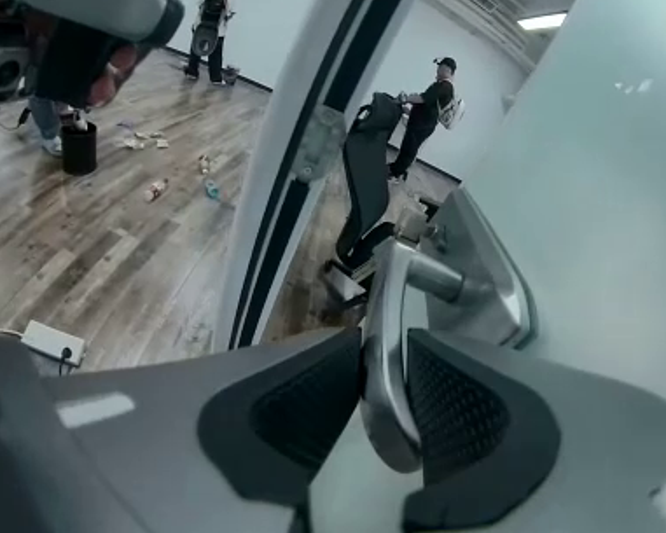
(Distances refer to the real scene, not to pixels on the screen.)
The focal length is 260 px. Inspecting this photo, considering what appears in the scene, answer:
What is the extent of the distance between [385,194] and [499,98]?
141.01 inches

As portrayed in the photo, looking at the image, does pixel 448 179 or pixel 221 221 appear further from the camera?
pixel 448 179

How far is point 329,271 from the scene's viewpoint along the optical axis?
64.17 inches

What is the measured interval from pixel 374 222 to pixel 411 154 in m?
1.913

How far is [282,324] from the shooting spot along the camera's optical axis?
128.8 centimetres

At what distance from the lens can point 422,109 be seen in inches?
90.60

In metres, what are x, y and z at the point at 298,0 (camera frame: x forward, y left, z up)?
(2.456, 0.679, 3.500)

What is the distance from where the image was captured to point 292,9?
254.4 centimetres

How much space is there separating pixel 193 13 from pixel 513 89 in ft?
16.855

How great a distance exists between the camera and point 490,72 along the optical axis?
2724 millimetres

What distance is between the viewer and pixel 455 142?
11.555 ft

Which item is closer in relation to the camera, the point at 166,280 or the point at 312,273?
the point at 166,280

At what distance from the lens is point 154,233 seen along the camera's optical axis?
127.3cm

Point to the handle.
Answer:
(385,336)

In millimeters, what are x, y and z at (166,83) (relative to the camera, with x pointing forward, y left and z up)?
(2476, 2111, 2013)

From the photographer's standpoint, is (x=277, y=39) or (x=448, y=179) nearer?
(x=277, y=39)

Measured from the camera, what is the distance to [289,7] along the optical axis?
99.64 inches

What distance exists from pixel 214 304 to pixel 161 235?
484 millimetres
